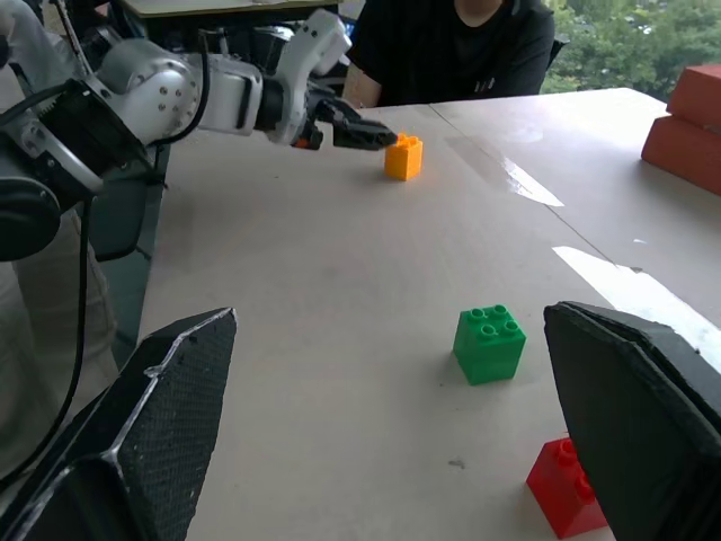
Q: What's the depth to the spot at pixel (295, 54) in mm?
A: Approximately 395 mm
Q: What's the straight distance from the spot at pixel (185, 240) over to the spot at pixel (353, 459) in mm?
A: Approximately 254 mm
Q: What's the depth to the spot at pixel (477, 266) in mm?
A: Approximately 375 mm
Q: Determine the distance from the spot at pixel (255, 484) to the spot at pixel (498, 28). Measure in mm.
A: Approximately 884 mm
